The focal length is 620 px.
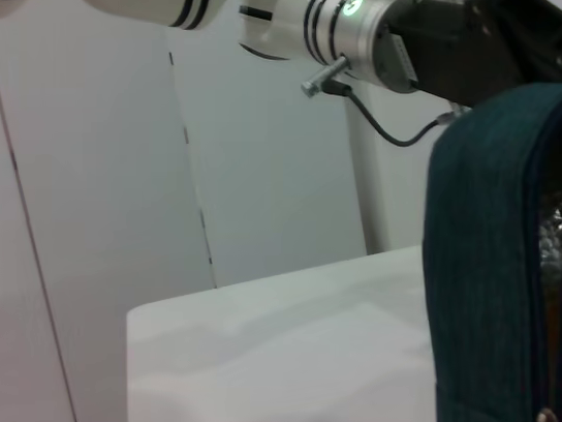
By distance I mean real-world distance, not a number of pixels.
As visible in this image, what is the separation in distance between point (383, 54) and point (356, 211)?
42.81 inches

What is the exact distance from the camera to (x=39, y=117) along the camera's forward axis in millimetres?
1387

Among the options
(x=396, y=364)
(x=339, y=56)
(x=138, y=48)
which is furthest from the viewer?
(x=138, y=48)

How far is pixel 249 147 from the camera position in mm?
1407

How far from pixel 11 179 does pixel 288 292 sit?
965 millimetres

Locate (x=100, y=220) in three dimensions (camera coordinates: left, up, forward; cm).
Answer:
(41.3, -2.2, 144.5)

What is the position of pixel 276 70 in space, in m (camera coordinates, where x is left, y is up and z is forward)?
(0.010, 0.306, 1.362)

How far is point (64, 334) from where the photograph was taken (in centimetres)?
147.2

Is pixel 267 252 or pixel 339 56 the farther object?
pixel 267 252

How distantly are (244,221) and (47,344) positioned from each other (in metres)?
0.54

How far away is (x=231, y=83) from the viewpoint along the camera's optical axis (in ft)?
4.52

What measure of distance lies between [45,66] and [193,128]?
339 millimetres

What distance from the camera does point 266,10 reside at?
44.3cm

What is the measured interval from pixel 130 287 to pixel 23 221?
279mm

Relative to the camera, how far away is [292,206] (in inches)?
56.36

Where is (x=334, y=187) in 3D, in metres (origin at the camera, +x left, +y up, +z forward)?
(-0.121, 0.053, 1.416)

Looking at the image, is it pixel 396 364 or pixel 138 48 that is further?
pixel 138 48

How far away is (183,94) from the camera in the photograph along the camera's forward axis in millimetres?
1392

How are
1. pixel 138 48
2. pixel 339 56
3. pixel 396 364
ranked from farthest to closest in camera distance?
pixel 138 48 > pixel 396 364 > pixel 339 56

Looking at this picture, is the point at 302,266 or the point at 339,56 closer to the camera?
the point at 339,56

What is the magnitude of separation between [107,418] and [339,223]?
0.72 m

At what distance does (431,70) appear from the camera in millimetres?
345

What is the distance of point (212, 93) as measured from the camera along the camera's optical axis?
4.550 ft
